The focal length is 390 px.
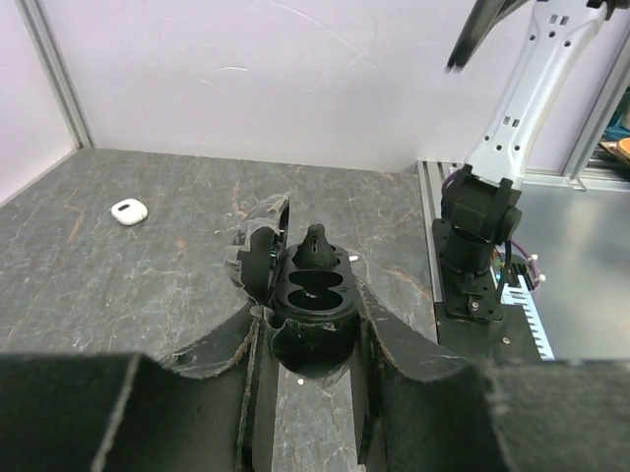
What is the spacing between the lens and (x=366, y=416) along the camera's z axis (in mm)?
82

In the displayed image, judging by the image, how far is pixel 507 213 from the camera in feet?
1.438

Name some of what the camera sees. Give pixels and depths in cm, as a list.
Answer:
- black charging case [313,295]: 11.7 cm

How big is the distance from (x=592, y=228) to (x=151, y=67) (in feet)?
2.750

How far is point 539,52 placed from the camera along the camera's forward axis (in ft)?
1.288

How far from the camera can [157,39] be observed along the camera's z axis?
70.1cm

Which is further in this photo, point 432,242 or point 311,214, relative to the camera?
point 311,214

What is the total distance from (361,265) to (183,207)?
318mm

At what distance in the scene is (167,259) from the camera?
0.551 metres

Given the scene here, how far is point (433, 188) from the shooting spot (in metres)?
0.710

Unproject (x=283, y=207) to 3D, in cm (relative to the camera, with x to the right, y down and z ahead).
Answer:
(-1.2, -0.9, 12.3)

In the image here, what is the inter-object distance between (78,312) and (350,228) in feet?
1.279

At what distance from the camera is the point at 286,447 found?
1.169ft

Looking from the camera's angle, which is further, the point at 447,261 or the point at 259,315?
the point at 447,261

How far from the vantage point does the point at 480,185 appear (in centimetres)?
44.3

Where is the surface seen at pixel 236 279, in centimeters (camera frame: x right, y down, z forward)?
(-2.2, 1.1, 10.0)

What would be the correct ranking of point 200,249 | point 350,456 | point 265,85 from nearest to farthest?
point 350,456 < point 200,249 < point 265,85

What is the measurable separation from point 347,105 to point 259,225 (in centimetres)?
67.8
